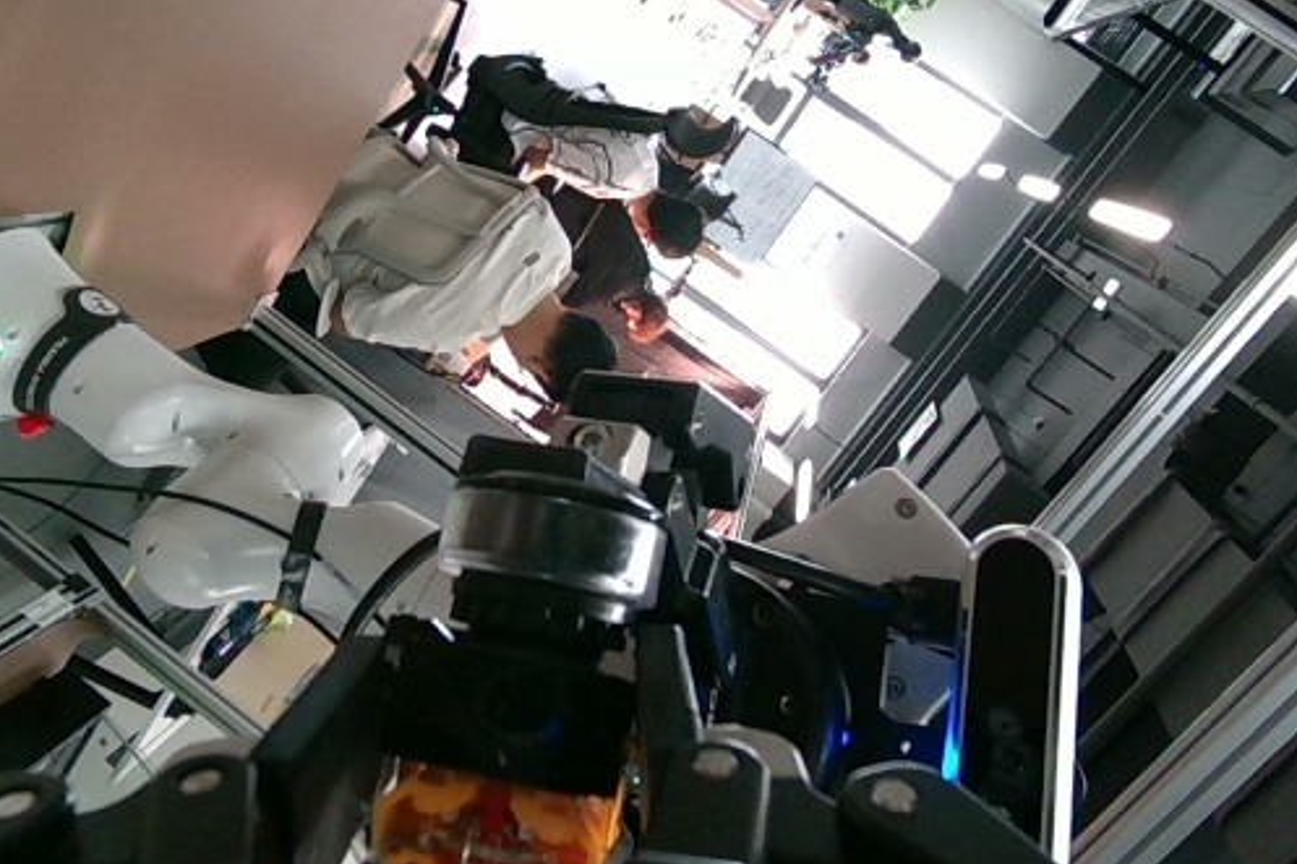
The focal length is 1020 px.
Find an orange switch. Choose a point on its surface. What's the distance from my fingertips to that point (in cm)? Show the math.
Where the fingertips would meet: at (508, 683), depth ≈ 16.4 cm
Orange switch: at (502, 831), depth ≈ 14.6 cm
Forward = object depth − fingertip depth = 14.6 − 16.4 = -1.8 cm
Right of the fingertips ≈ 0.0 cm
Down from the fingertips ≈ 1.5 cm
Distance = √(forward² + right² + down²) = √((-1.8)² + 0.0² + 1.5²) = 2.3 cm
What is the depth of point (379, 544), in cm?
85.4
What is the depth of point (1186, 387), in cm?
129.7
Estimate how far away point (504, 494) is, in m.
0.158
